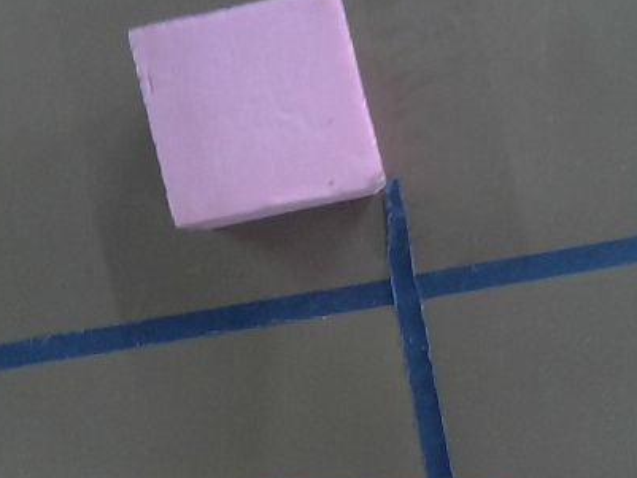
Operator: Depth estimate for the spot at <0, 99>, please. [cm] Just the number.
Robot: 27.4
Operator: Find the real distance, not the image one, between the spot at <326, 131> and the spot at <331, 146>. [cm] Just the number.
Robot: 0.5
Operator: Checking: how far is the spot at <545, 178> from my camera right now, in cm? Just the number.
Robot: 26.9
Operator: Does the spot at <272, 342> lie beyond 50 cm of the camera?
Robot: no
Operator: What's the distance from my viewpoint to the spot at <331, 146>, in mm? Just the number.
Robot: 211
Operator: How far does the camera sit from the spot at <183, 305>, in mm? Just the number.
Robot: 272
